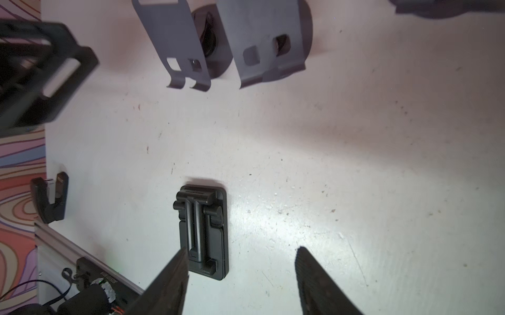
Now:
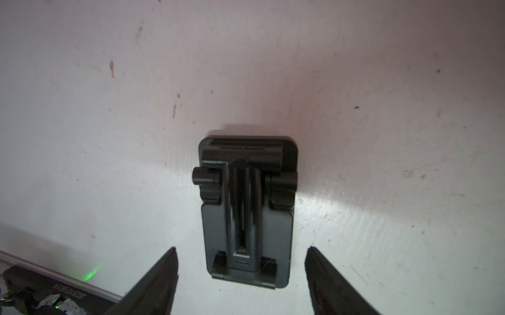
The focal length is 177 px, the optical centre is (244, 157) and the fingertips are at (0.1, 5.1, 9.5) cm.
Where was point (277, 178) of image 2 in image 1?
[209, 209]
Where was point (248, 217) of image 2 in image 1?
[197, 230]
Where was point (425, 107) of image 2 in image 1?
[280, 176]
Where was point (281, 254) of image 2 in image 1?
[218, 256]
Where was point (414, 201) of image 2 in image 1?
[286, 229]
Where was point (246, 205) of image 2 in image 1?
[196, 223]
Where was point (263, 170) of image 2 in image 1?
[202, 204]
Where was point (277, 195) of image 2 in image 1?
[213, 218]
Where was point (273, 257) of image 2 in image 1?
[214, 257]
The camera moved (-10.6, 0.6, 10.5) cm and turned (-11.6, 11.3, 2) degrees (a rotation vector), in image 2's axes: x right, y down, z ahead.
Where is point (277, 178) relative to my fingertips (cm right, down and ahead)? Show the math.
In image 1: (209, 209)
Lens distortion: small
With the camera's turn undone = (209, 209) rotated by (11.6, -11.3, -2) degrees = (174, 175)
Shift in x = 174 − 277 = -103 px
Pixels from centre = 174 − 244 = -70 px
Depth = (focal length × move right − pixels from centre × move ahead) ÷ shift = (177 × (-10.6) − (-70) × 10.5) ÷ (-103) = (-1876.2 − (-735)) ÷ (-103) = -1141.2 ÷ (-103) = 11.1 cm
Right of the camera = (x − centre x) × depth ÷ focal length = (277 − 244) × 11.1 ÷ 177 = 2.1 cm
Down from the camera = (y − centre y) × depth ÷ focal length = (178 − 157) × 11.1 ÷ 177 = 1.3 cm
Offset = (right, down, depth) − fingertips = (2.1, 1.3, 11.1) − (0.1, 5.1, 9.5) = (2.0, -3.8, 1.6) cm
Between the fingers? no
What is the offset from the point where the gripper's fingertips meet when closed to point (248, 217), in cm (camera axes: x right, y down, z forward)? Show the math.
In image 1: (197, 230)
Lens distortion: small
With the camera's turn undone = (197, 230) rotated by (11.6, -11.3, -2) degrees = (163, 197)
Shift in x = 163 − 248 = -85 px
Pixels from centre = 163 − 244 = -81 px
Depth = (focal length × move right − pixels from centre × move ahead) ÷ shift = (177 × (-10.6) − (-81) × 10.5) ÷ (-85) = (-1876.2 − (-850.5)) ÷ (-85) = -1025.7 ÷ (-85) = 12.1 cm
Right of the camera ≈ 0.3 cm
Down from the camera ≈ 3.8 cm
Offset = (right, down, depth) − fingertips = (0.3, 3.8, 12.1) − (0.1, 5.1, 9.5) = (0.2, -1.3, 2.6) cm
Between the fingers? no
